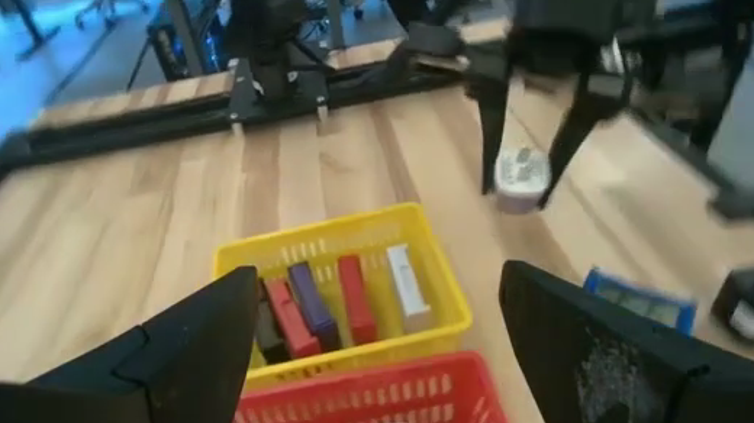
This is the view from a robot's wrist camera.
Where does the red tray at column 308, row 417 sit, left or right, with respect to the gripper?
Left
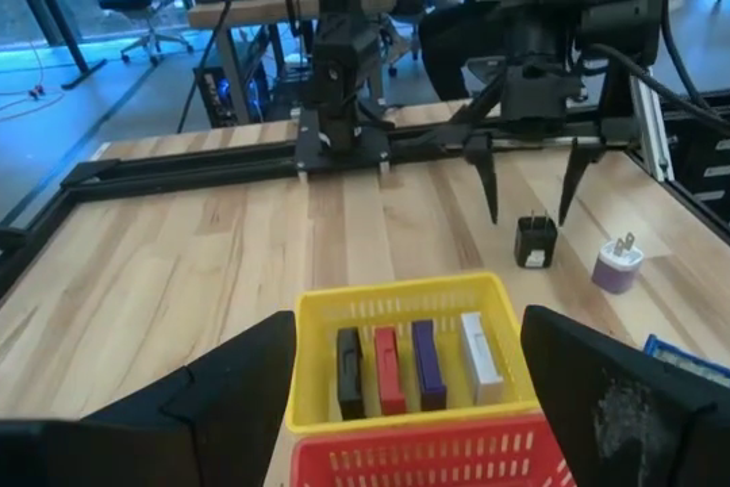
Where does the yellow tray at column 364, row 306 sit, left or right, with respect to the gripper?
Left
